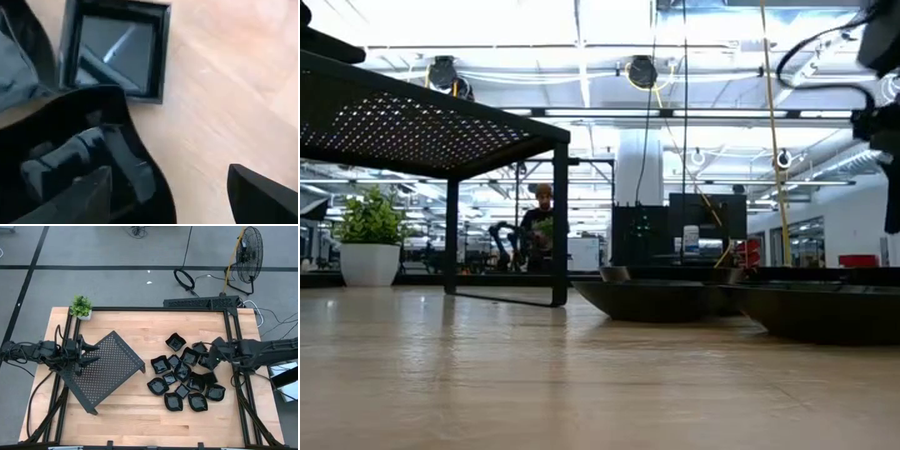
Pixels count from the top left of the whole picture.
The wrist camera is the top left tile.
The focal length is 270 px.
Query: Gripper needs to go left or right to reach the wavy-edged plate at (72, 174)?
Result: left
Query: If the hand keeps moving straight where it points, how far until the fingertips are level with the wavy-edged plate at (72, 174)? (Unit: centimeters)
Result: 4.5
